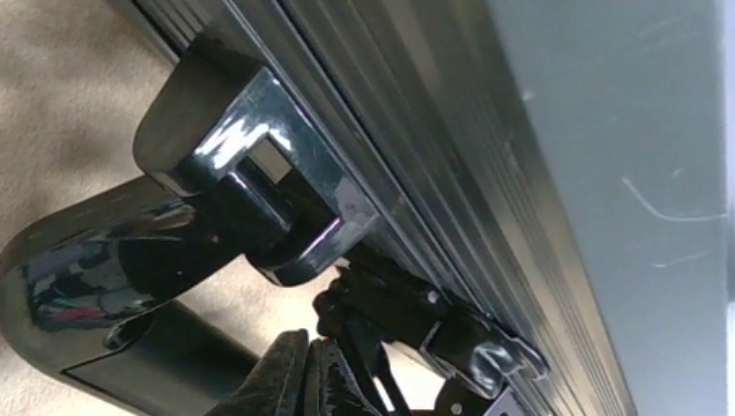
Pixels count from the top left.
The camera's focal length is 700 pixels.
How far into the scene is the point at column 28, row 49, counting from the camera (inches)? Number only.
4.4
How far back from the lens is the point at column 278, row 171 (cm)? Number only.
10.0
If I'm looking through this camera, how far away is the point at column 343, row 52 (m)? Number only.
0.087
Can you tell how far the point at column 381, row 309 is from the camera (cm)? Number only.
14.4
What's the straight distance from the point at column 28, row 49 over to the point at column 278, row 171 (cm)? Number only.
4.8
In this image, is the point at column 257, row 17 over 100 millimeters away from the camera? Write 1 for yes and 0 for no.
0
